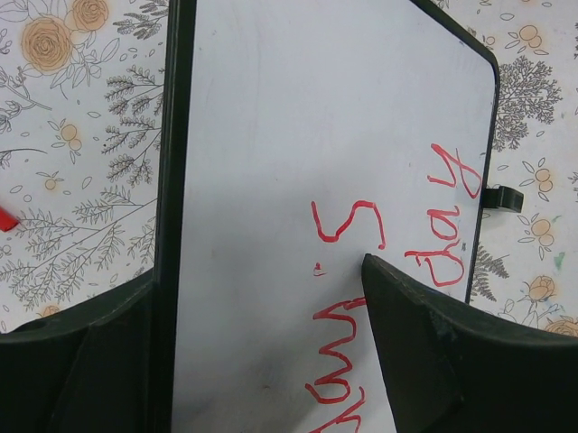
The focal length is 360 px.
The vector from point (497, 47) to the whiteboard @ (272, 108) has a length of 20.5 centimeters.
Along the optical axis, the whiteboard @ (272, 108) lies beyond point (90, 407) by 4.8 centimeters.
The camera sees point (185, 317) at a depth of 10.6 centimeters.
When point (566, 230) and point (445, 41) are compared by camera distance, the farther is point (566, 230).
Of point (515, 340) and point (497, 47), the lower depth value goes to point (515, 340).
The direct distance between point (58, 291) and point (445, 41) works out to 31.4 centimeters.
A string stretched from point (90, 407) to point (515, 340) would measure 8.2 centimeters.
